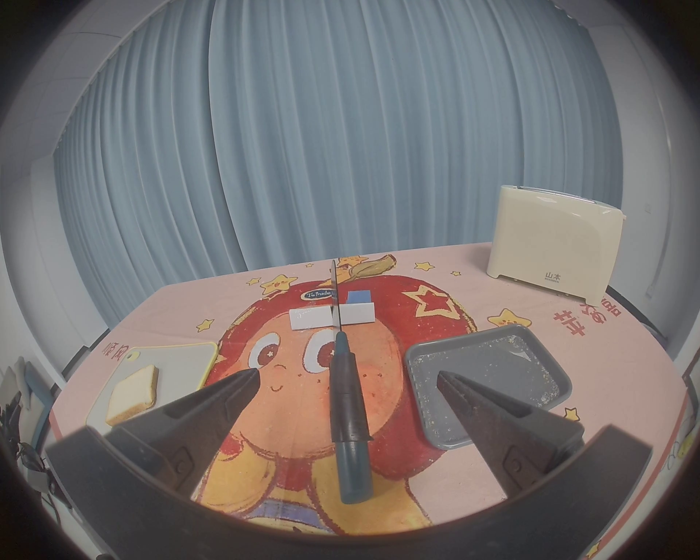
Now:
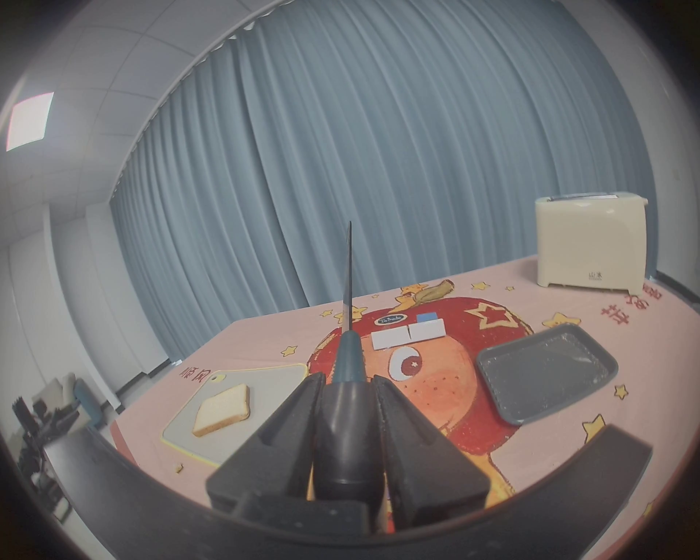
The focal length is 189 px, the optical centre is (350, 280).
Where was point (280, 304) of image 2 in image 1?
[217, 267]
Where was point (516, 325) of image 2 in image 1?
[458, 317]
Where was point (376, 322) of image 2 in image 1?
[303, 296]
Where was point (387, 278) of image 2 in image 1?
[332, 247]
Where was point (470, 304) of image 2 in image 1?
[410, 286]
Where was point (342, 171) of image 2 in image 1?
[297, 126]
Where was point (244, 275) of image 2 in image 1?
[181, 235]
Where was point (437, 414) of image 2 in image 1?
hidden
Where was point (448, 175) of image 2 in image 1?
[412, 148]
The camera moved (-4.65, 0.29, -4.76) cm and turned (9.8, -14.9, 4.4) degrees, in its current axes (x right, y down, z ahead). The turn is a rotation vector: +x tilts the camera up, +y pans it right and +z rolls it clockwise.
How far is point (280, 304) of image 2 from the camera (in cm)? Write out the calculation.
Same point in image 1: (217, 267)
Lens distortion: too large to triangulate
Depth by eye ≈ 122.8 cm
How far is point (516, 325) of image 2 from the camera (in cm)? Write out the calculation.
Same point in image 1: (458, 317)
Lens distortion: too large to triangulate
Depth by eye ≈ 22.0 cm
